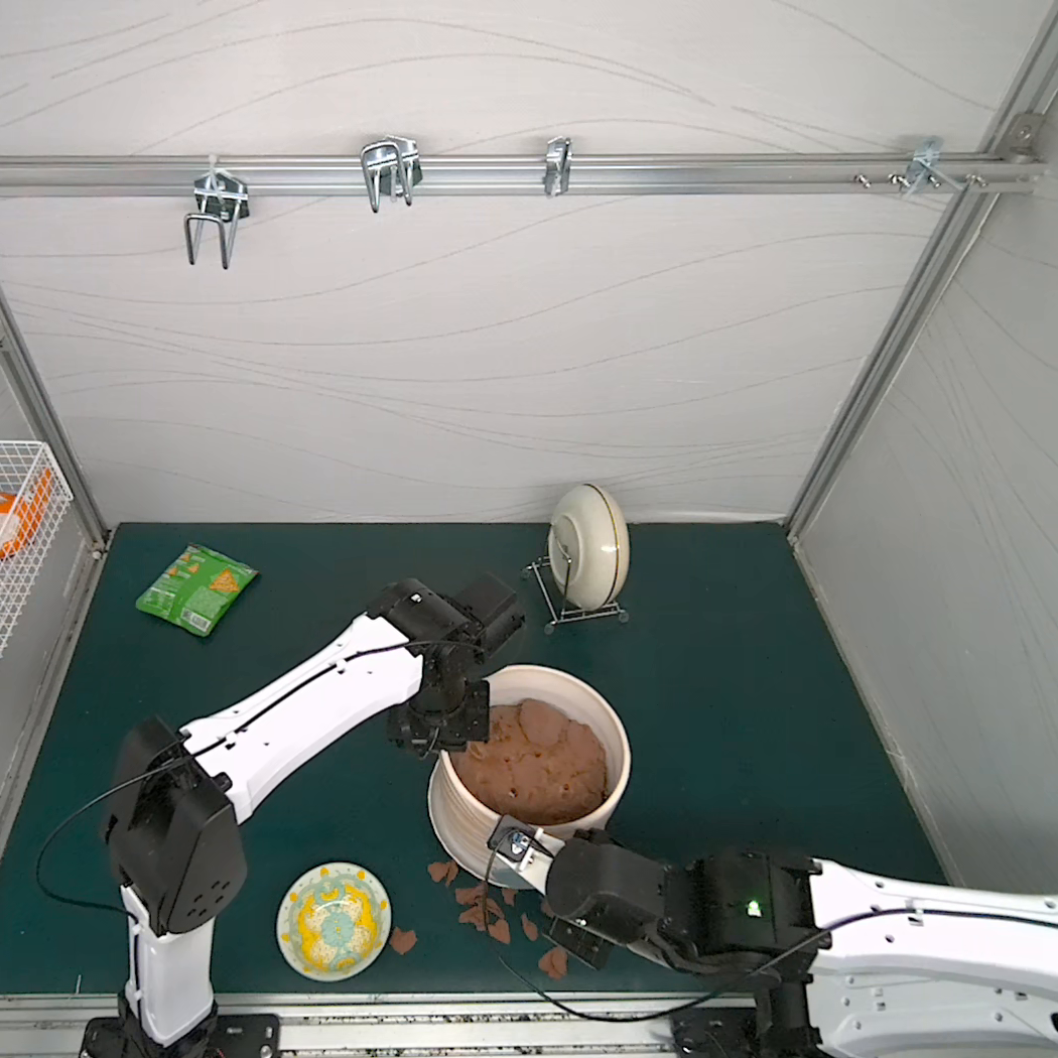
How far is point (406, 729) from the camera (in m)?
0.73
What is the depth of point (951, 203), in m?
0.88
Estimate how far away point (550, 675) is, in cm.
86.0
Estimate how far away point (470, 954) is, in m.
0.82
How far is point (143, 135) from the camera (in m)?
0.81
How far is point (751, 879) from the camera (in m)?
0.50
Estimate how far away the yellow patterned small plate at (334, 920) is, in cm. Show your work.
Opposite edges: (291, 962), (376, 877)
Actual size ≈ 12.4 cm
Apparent size = √((376 − 291)² + (962 − 877)²) = 120 px
Focal length ≈ 740 px
Distance = focal length × actual size ÷ apparent size = 740 × 12.4 ÷ 120 = 76.5 cm
